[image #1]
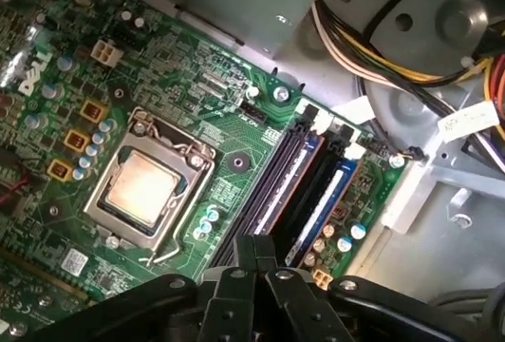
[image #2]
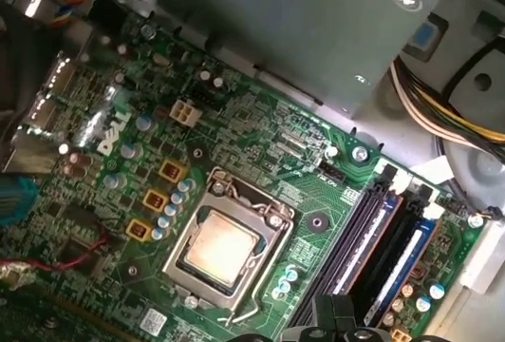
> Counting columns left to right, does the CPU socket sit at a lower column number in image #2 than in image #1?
no
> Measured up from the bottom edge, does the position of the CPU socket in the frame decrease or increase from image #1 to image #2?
decrease
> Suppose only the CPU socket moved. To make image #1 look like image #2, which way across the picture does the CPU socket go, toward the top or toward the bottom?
toward the bottom
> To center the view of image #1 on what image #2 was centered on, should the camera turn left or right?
left
